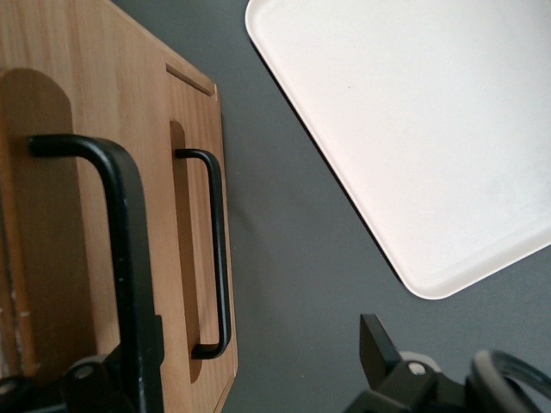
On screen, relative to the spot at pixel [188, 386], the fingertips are higher.
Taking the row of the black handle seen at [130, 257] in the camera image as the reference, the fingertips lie below it.
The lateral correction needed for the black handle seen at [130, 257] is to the left.
